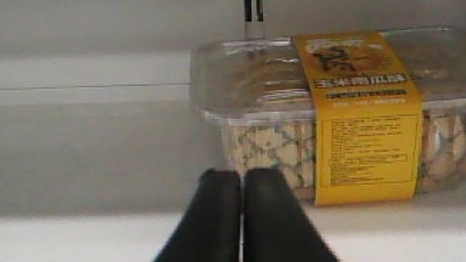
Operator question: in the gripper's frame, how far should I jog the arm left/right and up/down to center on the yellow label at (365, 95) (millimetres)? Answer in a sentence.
You'd move 91 millimetres to the right and 135 millimetres down.
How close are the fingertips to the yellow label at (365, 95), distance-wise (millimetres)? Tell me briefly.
375 millimetres in a straight line.
